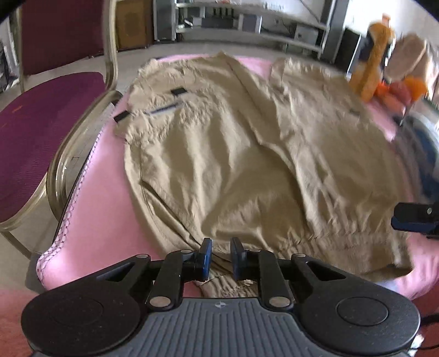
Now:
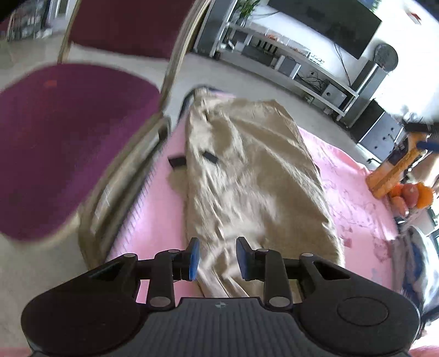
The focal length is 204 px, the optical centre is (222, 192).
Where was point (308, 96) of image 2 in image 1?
[281, 45]
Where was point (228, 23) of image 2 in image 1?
[177, 5]
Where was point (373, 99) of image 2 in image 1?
[346, 28]
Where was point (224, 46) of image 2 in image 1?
[182, 26]
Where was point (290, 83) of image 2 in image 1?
[259, 38]
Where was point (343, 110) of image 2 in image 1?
[320, 47]
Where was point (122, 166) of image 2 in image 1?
[72, 139]
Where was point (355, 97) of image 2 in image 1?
[327, 30]
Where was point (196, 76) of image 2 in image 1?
hidden
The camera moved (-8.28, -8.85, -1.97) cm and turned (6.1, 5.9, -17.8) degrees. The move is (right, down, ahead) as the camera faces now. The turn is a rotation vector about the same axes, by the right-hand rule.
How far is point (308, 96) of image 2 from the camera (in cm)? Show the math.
Match in image 1: (281, 45)
Lens distortion: too large to triangulate
Depth by eye ≈ 202.3 cm
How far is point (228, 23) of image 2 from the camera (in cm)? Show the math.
Match in image 1: (177, 5)
Lens distortion: too large to triangulate
Depth by eye ≈ 152.4 cm
